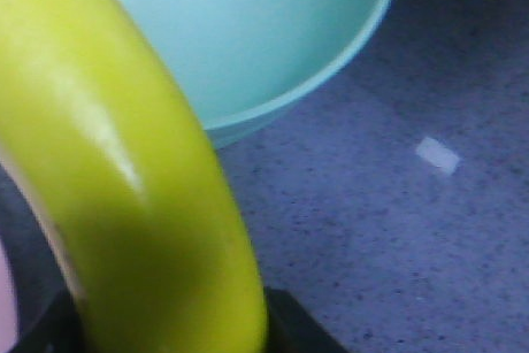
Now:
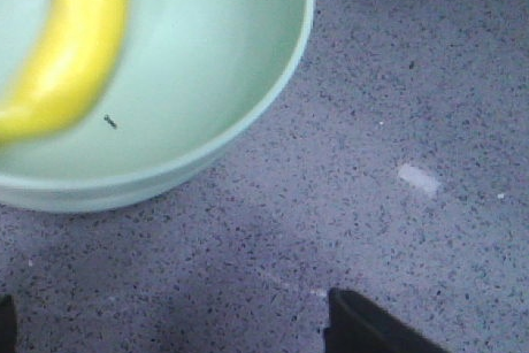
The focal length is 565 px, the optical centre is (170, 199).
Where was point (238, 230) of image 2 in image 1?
[284, 194]
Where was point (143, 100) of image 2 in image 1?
[191, 55]
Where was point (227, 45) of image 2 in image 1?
[283, 0]
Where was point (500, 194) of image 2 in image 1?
out of view
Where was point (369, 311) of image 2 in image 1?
on the gripper
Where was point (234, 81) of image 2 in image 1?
[290, 37]
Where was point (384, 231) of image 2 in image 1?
[436, 201]
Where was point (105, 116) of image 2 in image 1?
hidden
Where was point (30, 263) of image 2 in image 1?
hidden
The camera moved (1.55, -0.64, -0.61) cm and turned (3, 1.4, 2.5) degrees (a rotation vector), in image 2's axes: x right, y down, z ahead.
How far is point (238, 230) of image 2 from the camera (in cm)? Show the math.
Same point in image 1: (284, 194)
Lens distortion: small
Corrected for the turn = (284, 194) rotated by (-3, -1.4, -2.5) degrees = (270, 219)
Shift in x = 270 - 238 = 32 px
Pixels from centre = 270 - 170 = 100 px
Depth = (focal length * move right - pixels from centre * move ahead) / shift = (565 * 1.55 - 100 * (-0.61)) / 32 = (875.75 - (-61)) / 32 = 936.75 / 32 = 29.3 cm
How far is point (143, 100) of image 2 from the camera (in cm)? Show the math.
Same point in image 1: (191, 55)
Lens distortion: small
Corrected for the turn = (191, 55) rotated by (-3, -1.4, -2.5) degrees = (171, 86)
Shift in x = 171 - 143 = 28 px
Pixels from centre = 171 - 170 = 1 px
Depth = (focal length * move right - pixels from centre * move ahead) / shift = (565 * 1.55 - 1 * (-0.61)) / 28 = (875.75 - (-0.61)) / 28 = 876.36 / 28 = 31.3 cm
